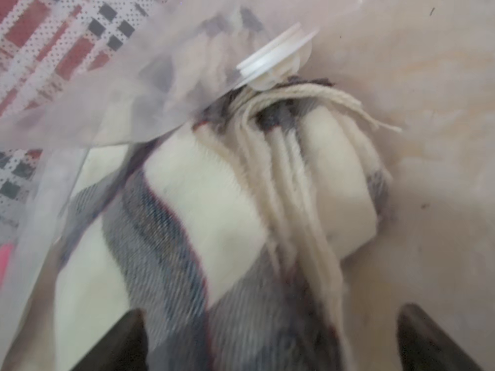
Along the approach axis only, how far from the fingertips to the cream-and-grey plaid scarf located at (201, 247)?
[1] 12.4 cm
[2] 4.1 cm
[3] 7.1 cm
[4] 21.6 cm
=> [2] 4.1 cm
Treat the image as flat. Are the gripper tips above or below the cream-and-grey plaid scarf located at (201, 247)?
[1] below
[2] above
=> [1] below
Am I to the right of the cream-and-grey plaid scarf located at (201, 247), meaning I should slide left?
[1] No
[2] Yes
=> [2] Yes
